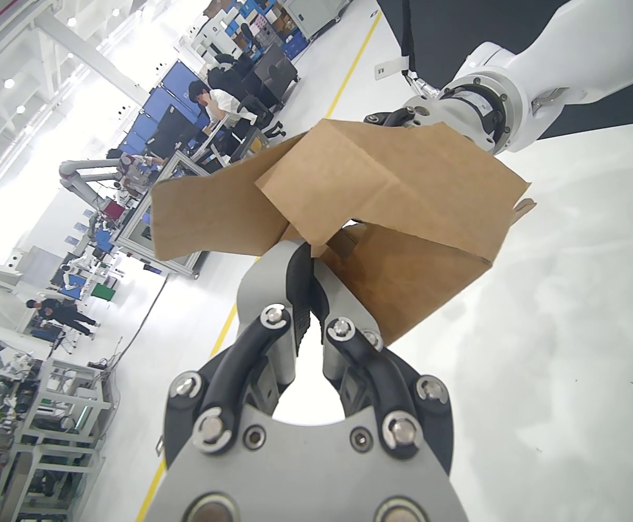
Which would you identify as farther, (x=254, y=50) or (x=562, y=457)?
(x=254, y=50)

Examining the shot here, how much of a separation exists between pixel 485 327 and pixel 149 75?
8.646 m

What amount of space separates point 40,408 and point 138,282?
2.438m

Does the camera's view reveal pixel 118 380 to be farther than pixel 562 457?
Yes

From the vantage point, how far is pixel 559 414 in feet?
0.921

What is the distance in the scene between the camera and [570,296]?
326 mm

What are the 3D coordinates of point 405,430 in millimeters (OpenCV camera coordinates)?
(22, 43, 62)

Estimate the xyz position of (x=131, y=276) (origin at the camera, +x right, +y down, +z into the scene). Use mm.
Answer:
(-4206, 345, 5438)

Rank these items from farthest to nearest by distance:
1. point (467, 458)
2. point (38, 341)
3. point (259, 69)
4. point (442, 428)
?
point (38, 341), point (259, 69), point (467, 458), point (442, 428)

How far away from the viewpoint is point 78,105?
5625mm

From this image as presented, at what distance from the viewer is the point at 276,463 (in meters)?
0.057

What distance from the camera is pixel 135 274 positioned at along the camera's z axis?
5.262 m

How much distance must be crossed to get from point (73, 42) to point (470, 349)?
8.532 metres

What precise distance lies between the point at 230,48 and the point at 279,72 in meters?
0.832

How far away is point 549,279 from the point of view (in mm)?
352

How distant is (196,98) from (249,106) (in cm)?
64.4

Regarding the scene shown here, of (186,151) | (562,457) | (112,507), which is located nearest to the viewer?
(562,457)

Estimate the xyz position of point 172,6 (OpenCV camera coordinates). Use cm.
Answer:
(-361.7, -640.9, 566.3)

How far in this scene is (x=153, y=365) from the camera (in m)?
2.617

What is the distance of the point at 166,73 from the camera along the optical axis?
19.762ft

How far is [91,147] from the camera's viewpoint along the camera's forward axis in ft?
19.570

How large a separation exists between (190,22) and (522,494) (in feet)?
30.193

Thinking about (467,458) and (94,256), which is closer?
(467,458)
